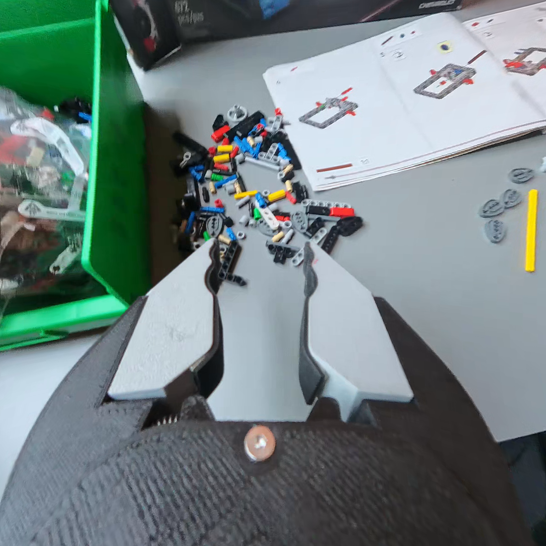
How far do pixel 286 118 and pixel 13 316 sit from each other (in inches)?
12.15

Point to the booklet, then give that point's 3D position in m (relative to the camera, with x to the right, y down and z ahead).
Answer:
[418, 121], at (0.159, -0.169, 0.282)

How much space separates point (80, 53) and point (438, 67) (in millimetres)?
398

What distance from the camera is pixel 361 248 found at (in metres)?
0.238

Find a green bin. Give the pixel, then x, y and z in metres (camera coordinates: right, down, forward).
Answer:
(108, 160), at (-0.113, -0.077, 0.165)

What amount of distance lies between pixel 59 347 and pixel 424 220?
346mm

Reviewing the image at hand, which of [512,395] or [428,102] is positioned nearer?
[512,395]

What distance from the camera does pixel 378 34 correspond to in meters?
0.335

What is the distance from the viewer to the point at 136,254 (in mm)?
194

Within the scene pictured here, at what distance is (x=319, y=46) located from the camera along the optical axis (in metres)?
0.329

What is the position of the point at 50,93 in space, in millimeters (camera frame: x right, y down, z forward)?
(-255, -205, 271)

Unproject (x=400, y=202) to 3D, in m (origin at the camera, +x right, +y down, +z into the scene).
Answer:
(0.124, -0.070, 0.253)

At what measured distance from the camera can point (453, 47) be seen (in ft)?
0.993

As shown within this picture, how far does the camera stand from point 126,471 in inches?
1.80

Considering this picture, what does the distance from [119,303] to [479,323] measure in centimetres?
27.7

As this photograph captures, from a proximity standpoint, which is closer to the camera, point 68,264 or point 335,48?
point 68,264

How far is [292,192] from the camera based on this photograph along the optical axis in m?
0.257

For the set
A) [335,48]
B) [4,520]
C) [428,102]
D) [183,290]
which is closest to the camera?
[4,520]

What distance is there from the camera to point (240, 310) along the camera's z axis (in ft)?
0.721
